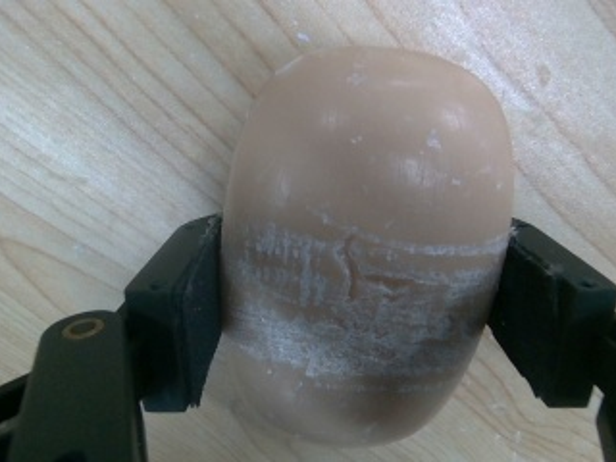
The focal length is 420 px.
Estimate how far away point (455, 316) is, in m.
0.08
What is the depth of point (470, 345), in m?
0.08
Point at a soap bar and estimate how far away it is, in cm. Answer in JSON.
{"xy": [366, 226], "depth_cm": 6.8}
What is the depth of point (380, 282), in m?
0.07
